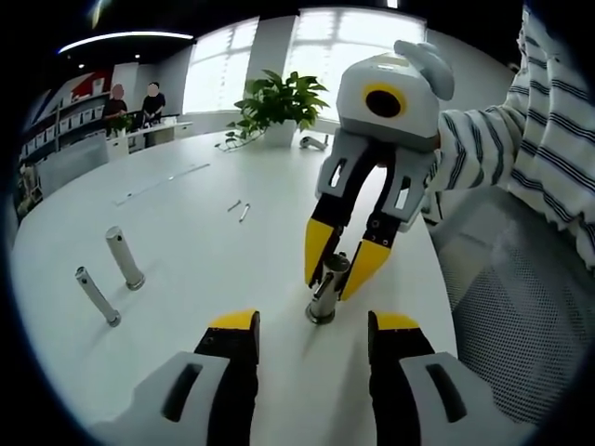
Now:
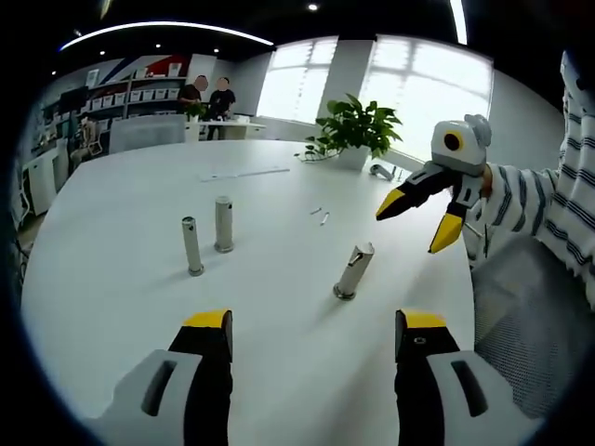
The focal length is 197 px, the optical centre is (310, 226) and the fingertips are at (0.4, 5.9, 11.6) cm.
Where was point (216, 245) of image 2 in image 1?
[127, 284]
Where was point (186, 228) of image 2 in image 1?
[80, 281]
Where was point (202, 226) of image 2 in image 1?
[105, 268]
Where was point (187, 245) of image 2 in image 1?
[92, 298]
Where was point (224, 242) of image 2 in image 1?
[132, 277]
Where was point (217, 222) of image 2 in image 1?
[116, 259]
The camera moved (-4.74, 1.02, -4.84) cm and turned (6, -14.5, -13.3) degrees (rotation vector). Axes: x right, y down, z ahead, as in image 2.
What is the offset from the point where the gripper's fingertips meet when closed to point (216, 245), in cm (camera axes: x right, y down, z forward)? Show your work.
Same point in image 1: (127, 284)
Lens distortion: too large to triangulate
Depth by eye ≈ 22.2 cm
Right of the camera ≈ -11.6 cm
Down from the camera ≈ 2.3 cm
Offset = (right, down, depth) − fingertips = (-11.6, 2.3, 22.2) − (0.4, 5.9, 11.6) = (-12.0, -3.6, 10.6) cm
Between the fingers? no
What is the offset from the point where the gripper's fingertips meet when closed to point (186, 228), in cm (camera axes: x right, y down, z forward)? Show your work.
Same point in image 1: (80, 281)
Lens distortion: too large to triangulate
Depth by eye ≈ 14.9 cm
Right of the camera ≈ -11.0 cm
Down from the camera ≈ 0.1 cm
Offset = (right, down, depth) − fingertips = (-11.0, 0.1, 14.9) − (0.4, 5.9, 11.6) = (-11.4, -5.8, 3.3) cm
Between the fingers? no
